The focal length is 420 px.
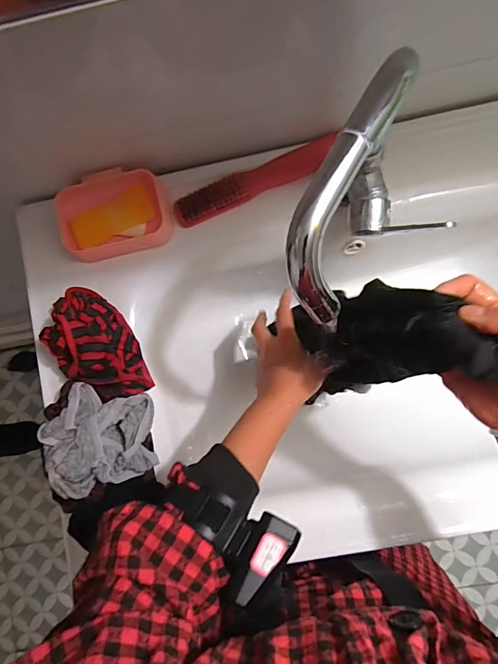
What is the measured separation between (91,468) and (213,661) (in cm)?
24.7

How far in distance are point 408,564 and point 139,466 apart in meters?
0.386

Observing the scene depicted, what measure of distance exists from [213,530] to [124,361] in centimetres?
23.8

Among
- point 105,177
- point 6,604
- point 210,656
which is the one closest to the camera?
point 210,656

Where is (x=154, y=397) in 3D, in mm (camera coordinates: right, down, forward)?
(-117, 82, 504)

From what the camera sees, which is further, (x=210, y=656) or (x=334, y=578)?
(x=334, y=578)

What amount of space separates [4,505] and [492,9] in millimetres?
1539

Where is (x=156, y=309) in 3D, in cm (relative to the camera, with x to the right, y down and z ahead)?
(-11.5, -2.7, 51.6)

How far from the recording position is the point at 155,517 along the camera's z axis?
29.9cm

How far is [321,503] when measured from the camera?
1.538ft

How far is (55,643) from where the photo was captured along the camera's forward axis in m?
0.226

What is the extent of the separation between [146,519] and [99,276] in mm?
327

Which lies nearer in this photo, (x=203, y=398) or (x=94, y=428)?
(x=94, y=428)

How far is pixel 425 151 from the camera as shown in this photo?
54.1cm

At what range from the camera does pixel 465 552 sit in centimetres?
111.7

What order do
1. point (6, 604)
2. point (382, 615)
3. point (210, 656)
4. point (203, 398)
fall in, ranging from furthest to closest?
point (6, 604), point (203, 398), point (382, 615), point (210, 656)

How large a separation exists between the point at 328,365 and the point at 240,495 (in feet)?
0.501

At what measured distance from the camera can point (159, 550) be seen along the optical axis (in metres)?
0.286

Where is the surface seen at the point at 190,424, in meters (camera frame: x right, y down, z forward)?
(-0.075, 0.119, 0.525)

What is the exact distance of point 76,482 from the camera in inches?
16.46

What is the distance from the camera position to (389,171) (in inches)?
21.88

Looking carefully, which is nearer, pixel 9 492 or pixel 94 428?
pixel 94 428

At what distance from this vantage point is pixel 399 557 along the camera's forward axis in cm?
55.4
